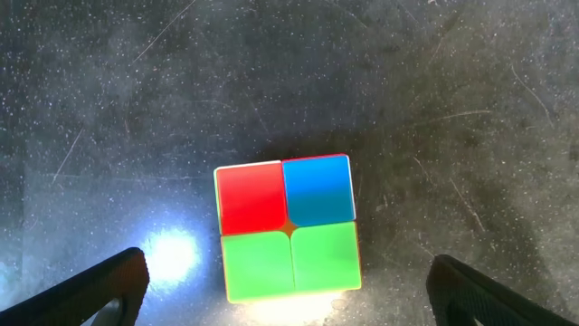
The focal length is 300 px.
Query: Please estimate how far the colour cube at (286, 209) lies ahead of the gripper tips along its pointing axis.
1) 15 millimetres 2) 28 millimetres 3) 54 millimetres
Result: 1
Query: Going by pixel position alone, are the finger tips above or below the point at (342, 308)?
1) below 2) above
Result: 2
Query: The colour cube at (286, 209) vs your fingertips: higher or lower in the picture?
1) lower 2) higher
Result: 2
